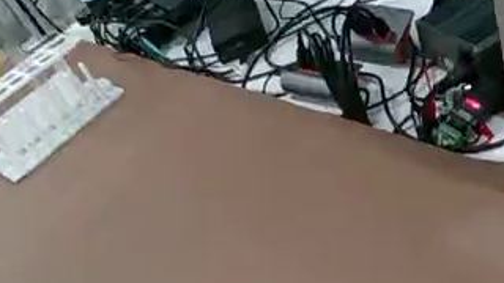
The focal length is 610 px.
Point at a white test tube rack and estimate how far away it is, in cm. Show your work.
Position in the image: (63, 98)
Edges: (6, 72), (65, 142)
Apparent size = √((65 − 6)² + (142 − 72)²) = 92 px
Real size ≈ 13.1 cm
Depth = focal length × real size ÷ apparent size = 610 × 13.1 ÷ 92 = 86.9 cm
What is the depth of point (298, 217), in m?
0.63
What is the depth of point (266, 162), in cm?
71.3
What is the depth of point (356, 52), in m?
0.81
